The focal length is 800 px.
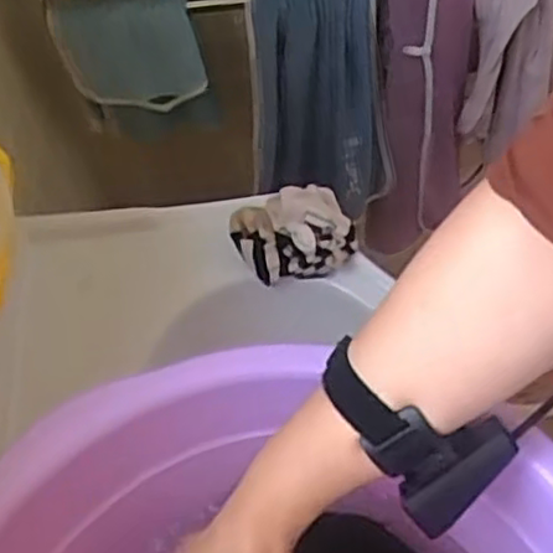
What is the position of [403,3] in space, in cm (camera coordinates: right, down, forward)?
(13.4, -28.8, 81.4)

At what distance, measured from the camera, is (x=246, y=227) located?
0.75 m

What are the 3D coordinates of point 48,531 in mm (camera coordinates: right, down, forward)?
(-137, 152, 521)

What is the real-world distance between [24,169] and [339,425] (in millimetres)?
672

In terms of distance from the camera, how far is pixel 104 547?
58.0 cm

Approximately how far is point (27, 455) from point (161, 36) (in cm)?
48.2

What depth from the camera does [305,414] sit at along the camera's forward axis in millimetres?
437

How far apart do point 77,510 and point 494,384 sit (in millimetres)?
278

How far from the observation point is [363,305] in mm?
752

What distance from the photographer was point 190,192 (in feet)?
3.54

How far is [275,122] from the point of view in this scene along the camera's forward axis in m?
0.93

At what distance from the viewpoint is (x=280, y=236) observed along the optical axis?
0.73 metres

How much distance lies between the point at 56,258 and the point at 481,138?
0.55 m

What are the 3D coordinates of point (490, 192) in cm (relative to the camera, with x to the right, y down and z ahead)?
(10.3, -4.1, 37.9)

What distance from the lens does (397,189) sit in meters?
1.05

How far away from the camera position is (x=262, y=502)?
43.9 centimetres

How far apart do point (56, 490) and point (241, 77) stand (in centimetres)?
55.6

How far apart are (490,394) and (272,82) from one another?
1.890ft
